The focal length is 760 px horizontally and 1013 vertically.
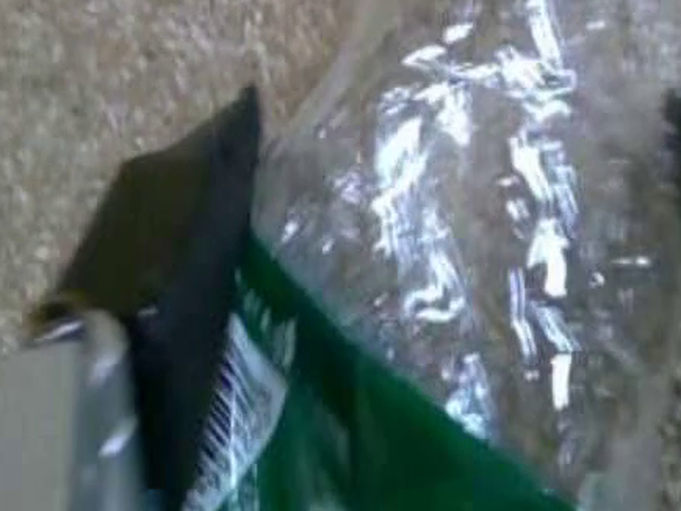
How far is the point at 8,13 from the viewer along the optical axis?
0.677 ft

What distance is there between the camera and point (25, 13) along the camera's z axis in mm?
204

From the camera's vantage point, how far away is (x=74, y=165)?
0.193m

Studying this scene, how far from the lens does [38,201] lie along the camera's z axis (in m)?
0.196

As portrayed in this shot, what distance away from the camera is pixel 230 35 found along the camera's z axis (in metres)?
0.180

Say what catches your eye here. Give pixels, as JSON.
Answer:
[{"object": "clear green-labelled bottle", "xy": [493, 166]}]

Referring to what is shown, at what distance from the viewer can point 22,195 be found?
0.198 m

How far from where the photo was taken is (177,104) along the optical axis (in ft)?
0.602
